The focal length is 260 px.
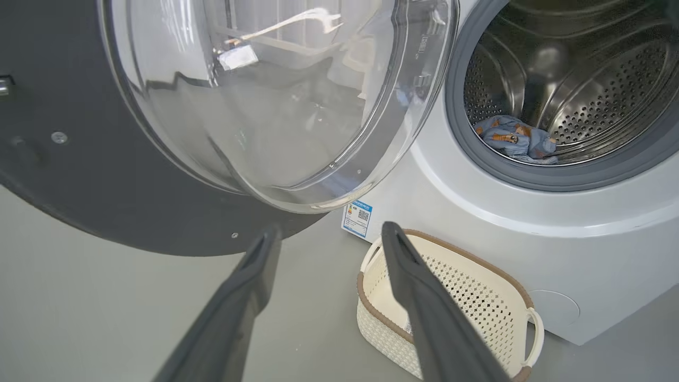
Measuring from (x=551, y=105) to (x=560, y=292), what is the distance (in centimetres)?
43.6

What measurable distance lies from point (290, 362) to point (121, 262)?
1.478ft

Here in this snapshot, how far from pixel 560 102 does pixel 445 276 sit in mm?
507

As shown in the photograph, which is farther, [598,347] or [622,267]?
[598,347]

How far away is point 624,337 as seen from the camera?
555 mm

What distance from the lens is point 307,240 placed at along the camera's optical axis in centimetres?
69.1

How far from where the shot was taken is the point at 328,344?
19.51 inches

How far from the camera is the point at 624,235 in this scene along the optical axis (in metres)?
0.38

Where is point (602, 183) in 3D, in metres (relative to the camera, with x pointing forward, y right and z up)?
(0.377, 0.399, 0.001)

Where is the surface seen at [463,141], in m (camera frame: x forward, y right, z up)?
(0.451, 0.216, 0.073)

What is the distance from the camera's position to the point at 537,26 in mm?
553

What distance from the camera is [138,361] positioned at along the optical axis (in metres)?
0.43

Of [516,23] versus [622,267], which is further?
[516,23]

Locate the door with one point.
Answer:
(133,186)

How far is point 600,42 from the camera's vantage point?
517mm

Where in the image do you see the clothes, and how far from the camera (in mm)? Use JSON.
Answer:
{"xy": [517, 140], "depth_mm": 503}

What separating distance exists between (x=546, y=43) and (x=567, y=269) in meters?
0.49

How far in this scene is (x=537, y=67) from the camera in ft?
1.96
